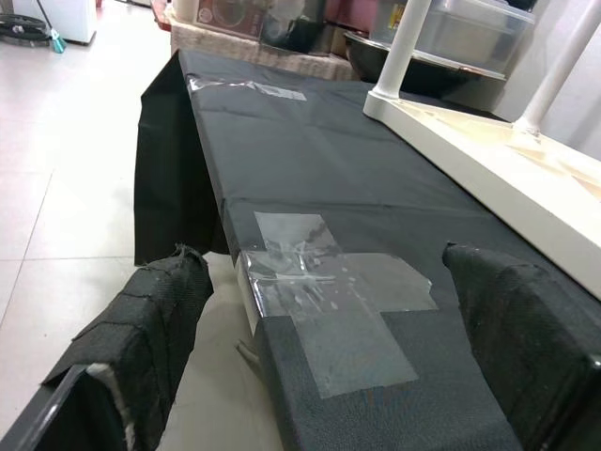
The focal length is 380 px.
farther from viewpoint the spot at pixel 301,95 vs the spot at pixel 74,289	the spot at pixel 74,289
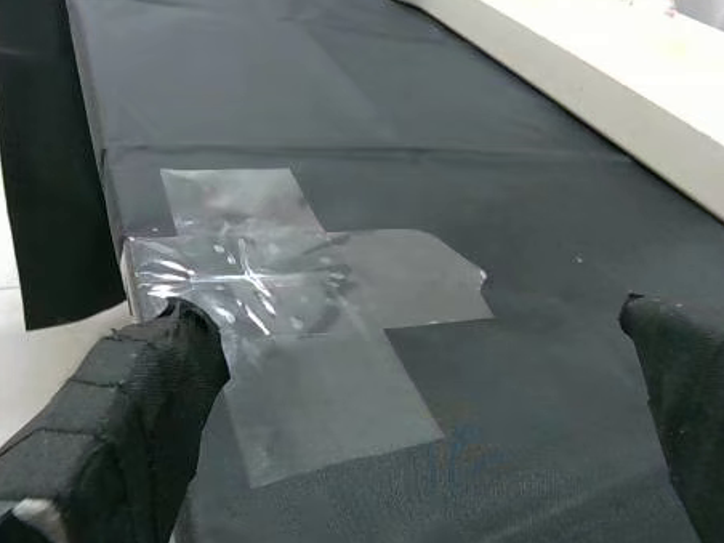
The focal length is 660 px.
farther from viewpoint the spot at pixel 245,428 vs the spot at pixel 454,117	the spot at pixel 454,117
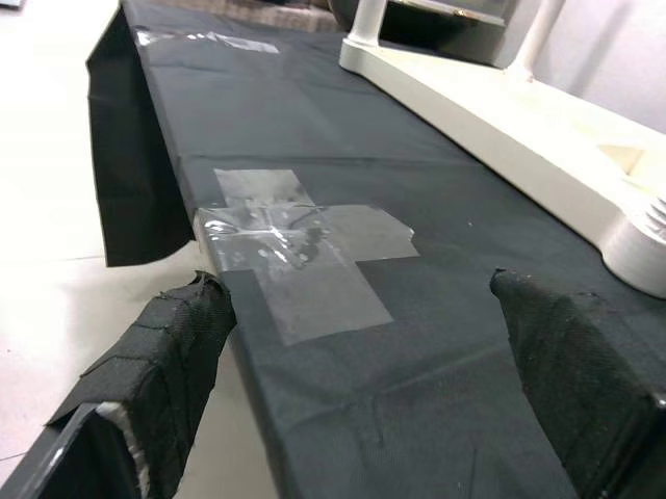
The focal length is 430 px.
farther from viewpoint the spot at pixel 119,85 vs the spot at pixel 606,333	the spot at pixel 119,85
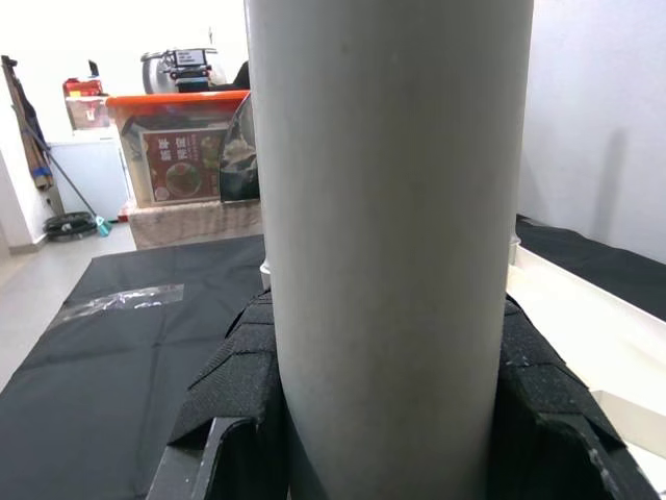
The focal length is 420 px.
farther from viewpoint the spot at pixel 161,382 vs the spot at pixel 610,193	the spot at pixel 610,193
